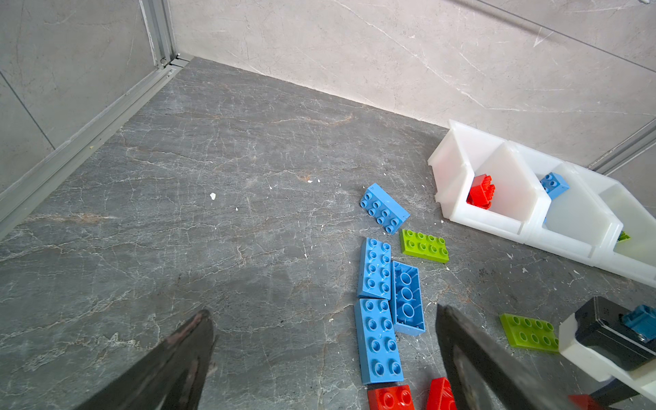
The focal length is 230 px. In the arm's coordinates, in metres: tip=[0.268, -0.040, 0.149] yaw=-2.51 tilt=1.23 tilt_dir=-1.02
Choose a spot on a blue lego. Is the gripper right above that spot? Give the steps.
Blue lego: at (374, 328)
Where the gripper would land: (286, 379)
Gap right in the image ≈ 0.079 m
Gap up in the image ≈ 0.037 m
Image right, in the arm's axes = (cos(yaw), sin(yaw)) = (cos(-2.51), sin(-2.51)) = (-0.807, -0.590)
Image up, in the arm's axes = (-sin(yaw), cos(yaw)) = (0.590, -0.807)
Move = gap right × image right + gap up × image up = 0.079 × (-0.807, -0.590) + 0.037 × (0.590, -0.807) = (-0.042, -0.076) m
New position = tip + move = (0.268, -0.040) + (-0.042, -0.076) = (0.226, -0.116) m
Length of the move = √((-0.042)² + (-0.076)²) = 0.087 m
Lined up (within 0.02 m)? 0.087 ≥ 0.02, so no
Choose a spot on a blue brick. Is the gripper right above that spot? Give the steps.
Blue brick: at (406, 303)
Where the gripper would land: (286, 379)
Gap right in the image ≈ 0.116 m
Gap up in the image ≈ 0.059 m
Image right, in the arm's axes = (cos(yaw), sin(yaw)) = (cos(-2.51), sin(-2.51)) = (-0.807, -0.590)
Image up, in the arm's axes = (-sin(yaw), cos(yaw)) = (0.590, -0.807)
Move = gap right × image right + gap up × image up = 0.116 × (-0.807, -0.590) + 0.059 × (0.590, -0.807) = (-0.059, -0.116) m
New position = tip + move = (0.268, -0.040) + (-0.059, -0.116) = (0.209, -0.156) m
Length of the move = √((-0.059)² + (-0.116)²) = 0.130 m
Lined up (within 0.02 m)? 0.130 ≥ 0.02, so no
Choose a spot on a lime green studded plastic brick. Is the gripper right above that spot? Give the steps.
Lime green studded plastic brick: at (420, 245)
Where the gripper would land: (286, 379)
Gap right in the image ≈ 0.162 m
Gap up in the image ≈ 0.137 m
Image right, in the arm's axes = (cos(yaw), sin(yaw)) = (cos(-2.51), sin(-2.51)) = (-0.807, -0.590)
Image up, in the arm's axes = (-sin(yaw), cos(yaw)) = (0.590, -0.807)
Move = gap right × image right + gap up × image up = 0.162 × (-0.807, -0.590) + 0.137 × (0.590, -0.807) = (-0.050, -0.206) m
New position = tip + move = (0.268, -0.040) + (-0.050, -0.206) = (0.218, -0.246) m
Length of the move = √((-0.050)² + (-0.206)²) = 0.212 m
Lined up (within 0.02 m)? 0.212 ≥ 0.02, so no
